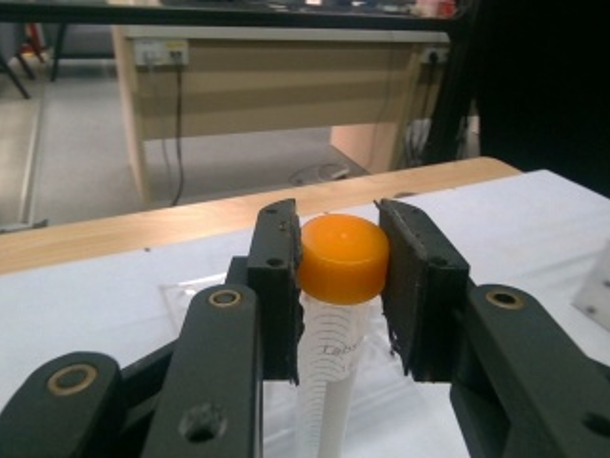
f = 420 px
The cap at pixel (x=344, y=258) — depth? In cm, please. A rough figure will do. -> It's about 10 cm away.
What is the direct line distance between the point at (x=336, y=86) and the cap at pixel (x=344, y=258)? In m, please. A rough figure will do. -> They're about 1.70 m apart.
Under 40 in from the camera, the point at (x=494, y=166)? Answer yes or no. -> yes
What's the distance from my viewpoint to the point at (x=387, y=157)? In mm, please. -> Its depth is about 2046 mm.
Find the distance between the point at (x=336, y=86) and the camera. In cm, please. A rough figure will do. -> 169 cm or so.
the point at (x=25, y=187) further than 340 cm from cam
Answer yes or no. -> no
